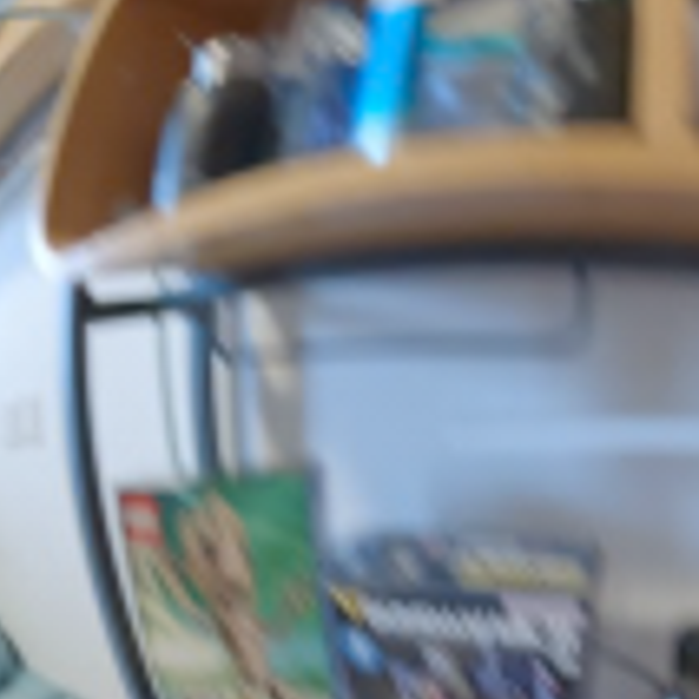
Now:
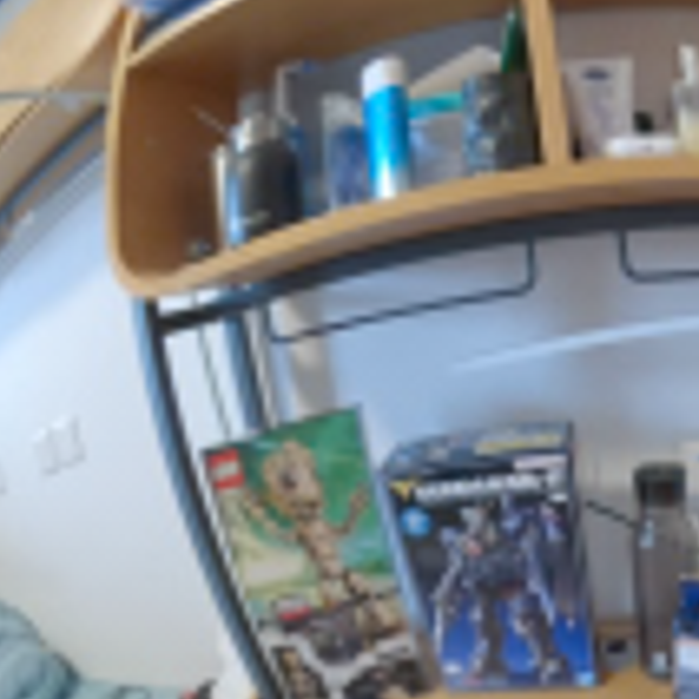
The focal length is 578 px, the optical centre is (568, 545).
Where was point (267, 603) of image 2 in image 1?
[176, 689]
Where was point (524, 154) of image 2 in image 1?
[599, 119]
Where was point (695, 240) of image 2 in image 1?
out of view
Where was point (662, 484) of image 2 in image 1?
out of view
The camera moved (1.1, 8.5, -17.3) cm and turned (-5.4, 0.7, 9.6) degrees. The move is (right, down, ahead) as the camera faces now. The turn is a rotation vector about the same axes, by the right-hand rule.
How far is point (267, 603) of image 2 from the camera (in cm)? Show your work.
Match in image 1: (176, 689)
Lens distortion: too large to triangulate
Depth: about 61.5 cm
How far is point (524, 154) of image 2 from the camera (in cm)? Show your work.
Match in image 1: (599, 119)
Lens distortion: too large to triangulate
Depth: about 35.7 cm
